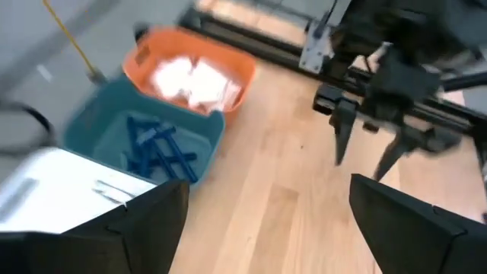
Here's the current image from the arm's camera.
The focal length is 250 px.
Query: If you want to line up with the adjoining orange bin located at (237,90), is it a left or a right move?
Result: left
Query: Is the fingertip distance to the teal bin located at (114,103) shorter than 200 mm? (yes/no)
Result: no
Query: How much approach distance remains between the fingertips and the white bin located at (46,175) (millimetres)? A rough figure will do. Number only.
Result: 172
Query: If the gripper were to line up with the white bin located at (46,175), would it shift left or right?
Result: left
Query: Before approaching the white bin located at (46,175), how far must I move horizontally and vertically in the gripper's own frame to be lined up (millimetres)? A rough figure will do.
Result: left 259; down 90
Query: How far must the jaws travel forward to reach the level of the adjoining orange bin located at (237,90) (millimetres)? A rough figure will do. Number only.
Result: 340
